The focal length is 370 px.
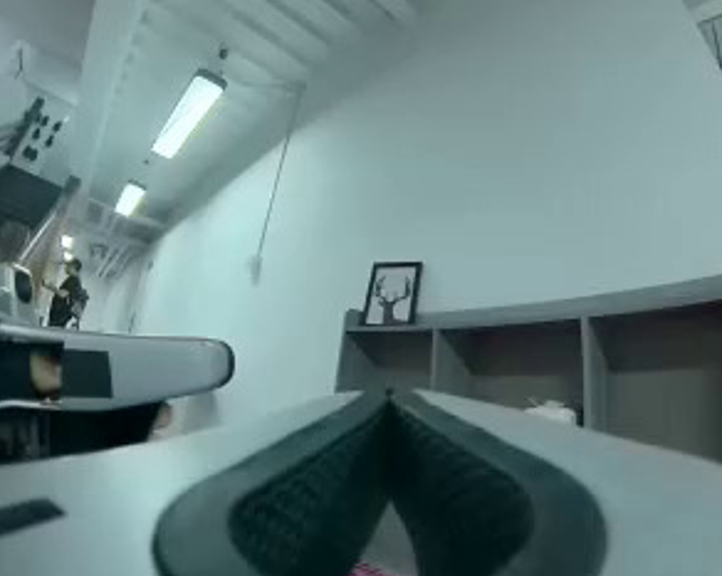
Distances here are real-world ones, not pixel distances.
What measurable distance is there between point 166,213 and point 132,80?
2445 millimetres

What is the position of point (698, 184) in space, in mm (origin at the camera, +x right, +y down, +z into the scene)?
(632, -166, 525)

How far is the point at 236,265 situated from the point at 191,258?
111.4 centimetres

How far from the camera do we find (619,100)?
0.669m

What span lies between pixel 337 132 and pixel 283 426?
5.810 feet

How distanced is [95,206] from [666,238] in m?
5.969

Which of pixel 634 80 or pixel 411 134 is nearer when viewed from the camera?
pixel 634 80

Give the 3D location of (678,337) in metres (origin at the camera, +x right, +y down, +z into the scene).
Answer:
(0.533, 0.108, 0.522)

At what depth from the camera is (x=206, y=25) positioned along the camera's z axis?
186.7cm

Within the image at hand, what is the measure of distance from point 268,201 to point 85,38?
2.058 metres

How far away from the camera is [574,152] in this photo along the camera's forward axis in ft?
2.451

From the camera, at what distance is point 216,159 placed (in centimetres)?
333.1

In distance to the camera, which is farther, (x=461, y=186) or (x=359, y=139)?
(x=359, y=139)

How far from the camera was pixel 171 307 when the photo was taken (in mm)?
3124

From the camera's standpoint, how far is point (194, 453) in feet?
0.260

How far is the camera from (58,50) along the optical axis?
86.19 inches

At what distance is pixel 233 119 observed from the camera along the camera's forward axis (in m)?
2.746

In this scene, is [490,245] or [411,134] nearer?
[490,245]

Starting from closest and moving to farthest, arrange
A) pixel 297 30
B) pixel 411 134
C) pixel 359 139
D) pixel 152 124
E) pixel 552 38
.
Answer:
1. pixel 552 38
2. pixel 411 134
3. pixel 359 139
4. pixel 297 30
5. pixel 152 124

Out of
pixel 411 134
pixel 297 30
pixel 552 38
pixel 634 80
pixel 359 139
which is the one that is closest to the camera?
pixel 634 80

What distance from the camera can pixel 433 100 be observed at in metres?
1.194

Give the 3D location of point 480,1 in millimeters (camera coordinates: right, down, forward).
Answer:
(457, -1087, 1118)

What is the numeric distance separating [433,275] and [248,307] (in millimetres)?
1193
